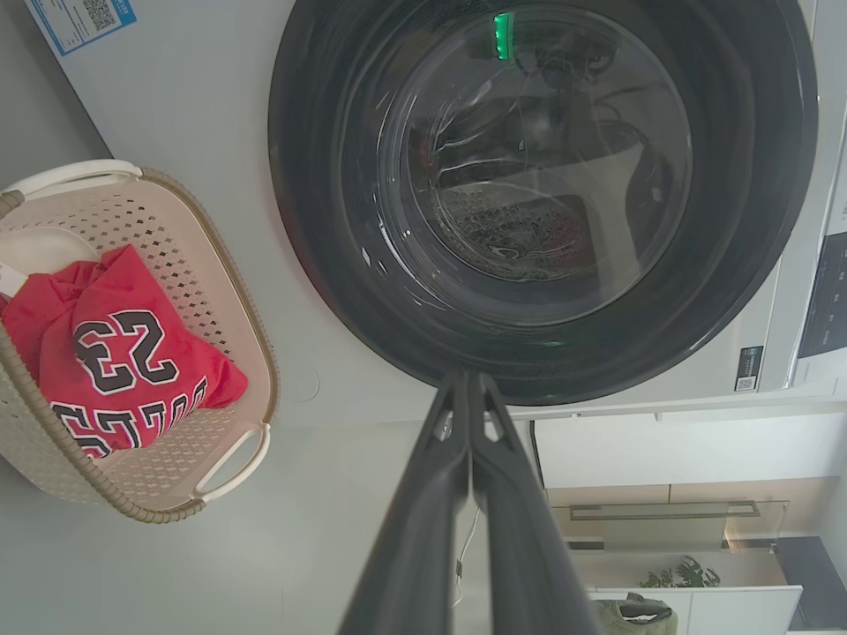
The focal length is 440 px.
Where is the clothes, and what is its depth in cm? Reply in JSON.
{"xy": [125, 362], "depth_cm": 36.5}
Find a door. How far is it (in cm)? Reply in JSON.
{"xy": [545, 195], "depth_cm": 45.7}
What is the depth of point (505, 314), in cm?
50.4
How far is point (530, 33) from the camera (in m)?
0.37
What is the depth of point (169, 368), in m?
0.40
